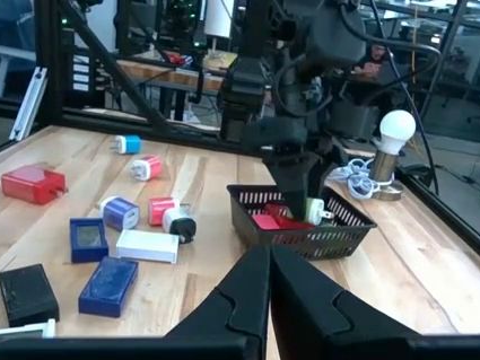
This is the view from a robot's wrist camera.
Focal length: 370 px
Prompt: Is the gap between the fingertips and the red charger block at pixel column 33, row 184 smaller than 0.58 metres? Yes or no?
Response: yes

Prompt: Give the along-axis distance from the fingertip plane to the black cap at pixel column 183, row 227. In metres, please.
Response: 0.282 metres forward.

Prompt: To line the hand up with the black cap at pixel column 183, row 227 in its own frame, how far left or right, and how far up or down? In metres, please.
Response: In the tool frame, pointing the fingers straight at the black cap at pixel column 183, row 227 calls for a shift of 0.077 metres to the left and 0.114 metres down.

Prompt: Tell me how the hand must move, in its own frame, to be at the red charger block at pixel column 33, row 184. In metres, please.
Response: Using the gripper's own axes, the move from the fingertips to the red charger block at pixel column 33, row 184 is 0.261 metres to the left, 0.076 metres down and 0.322 metres forward.

